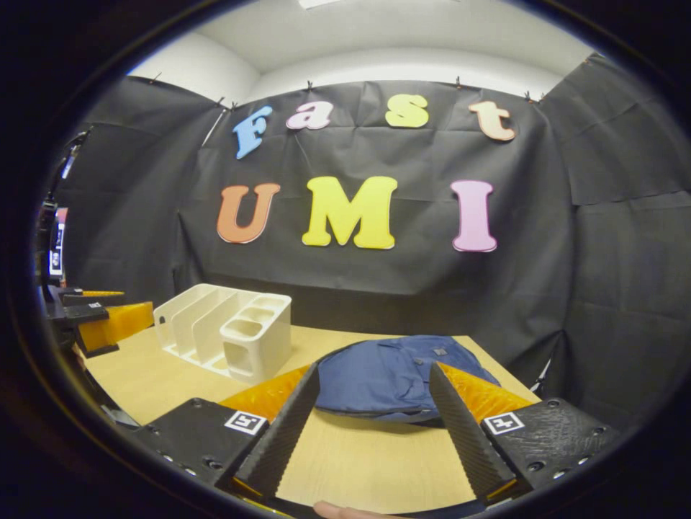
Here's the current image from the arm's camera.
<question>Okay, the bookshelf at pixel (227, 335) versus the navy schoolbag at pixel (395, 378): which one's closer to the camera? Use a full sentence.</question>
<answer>Of the two, the bookshelf at pixel (227, 335) and the navy schoolbag at pixel (395, 378), the one nearest the camera is the navy schoolbag.</answer>
